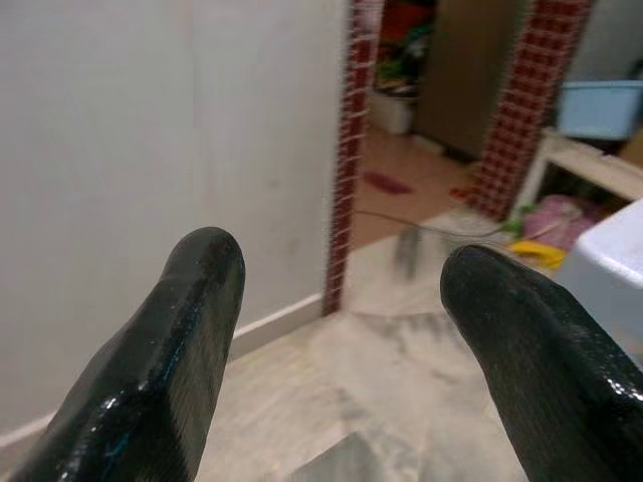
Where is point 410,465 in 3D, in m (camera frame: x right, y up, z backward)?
(0.186, -0.488, -0.891)

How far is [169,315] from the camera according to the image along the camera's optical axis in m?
0.07

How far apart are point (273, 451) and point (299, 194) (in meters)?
0.58

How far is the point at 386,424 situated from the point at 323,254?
17.73 inches

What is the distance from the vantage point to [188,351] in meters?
0.06

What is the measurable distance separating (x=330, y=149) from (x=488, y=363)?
89.6 centimetres

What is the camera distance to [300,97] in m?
0.85

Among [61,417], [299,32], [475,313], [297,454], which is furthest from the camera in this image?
[297,454]

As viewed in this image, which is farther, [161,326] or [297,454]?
[297,454]

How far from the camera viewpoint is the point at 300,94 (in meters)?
0.84

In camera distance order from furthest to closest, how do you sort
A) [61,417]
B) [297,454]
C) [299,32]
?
1. [297,454]
2. [299,32]
3. [61,417]

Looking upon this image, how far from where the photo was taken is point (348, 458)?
898 millimetres

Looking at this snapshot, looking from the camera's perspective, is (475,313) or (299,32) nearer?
(475,313)

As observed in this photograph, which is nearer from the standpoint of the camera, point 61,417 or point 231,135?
point 61,417

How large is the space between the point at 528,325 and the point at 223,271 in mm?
59

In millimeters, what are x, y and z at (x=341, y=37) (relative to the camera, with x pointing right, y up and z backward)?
(32, 424, -833)

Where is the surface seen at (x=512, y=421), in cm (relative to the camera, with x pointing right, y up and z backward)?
(3.6, -3.4, -7.7)

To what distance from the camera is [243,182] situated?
0.86 meters

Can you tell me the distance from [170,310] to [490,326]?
63 mm

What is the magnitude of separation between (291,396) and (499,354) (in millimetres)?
1005

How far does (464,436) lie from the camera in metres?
0.95

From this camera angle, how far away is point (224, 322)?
84mm

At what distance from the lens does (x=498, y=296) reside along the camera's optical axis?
0.272 ft
